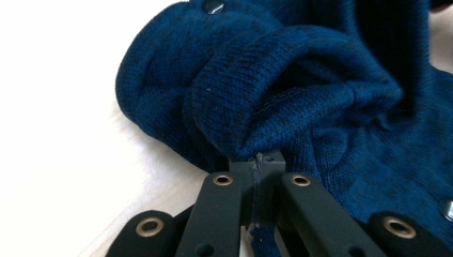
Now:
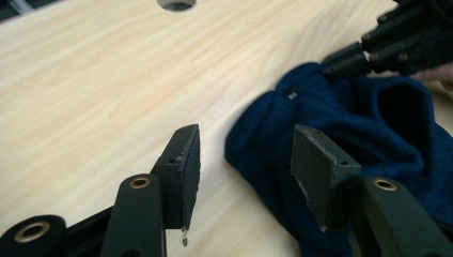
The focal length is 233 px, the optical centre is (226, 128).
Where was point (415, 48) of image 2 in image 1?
moved
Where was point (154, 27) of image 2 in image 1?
out of view
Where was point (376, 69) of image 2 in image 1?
moved
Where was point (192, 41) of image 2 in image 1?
out of view
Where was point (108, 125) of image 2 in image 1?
out of view
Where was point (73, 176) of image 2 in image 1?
out of view
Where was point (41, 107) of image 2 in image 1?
out of view
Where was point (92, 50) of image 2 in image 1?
out of view
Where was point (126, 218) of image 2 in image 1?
on the gripper
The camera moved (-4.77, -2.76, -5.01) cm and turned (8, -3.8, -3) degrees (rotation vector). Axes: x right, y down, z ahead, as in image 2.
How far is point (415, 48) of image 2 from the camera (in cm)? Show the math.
In image 1: it moved, so can't triangulate
Depth by eye ≈ 18.1 cm
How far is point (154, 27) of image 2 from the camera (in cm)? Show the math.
In image 1: out of view, so can't triangulate
Depth by eye ≈ 27.2 cm
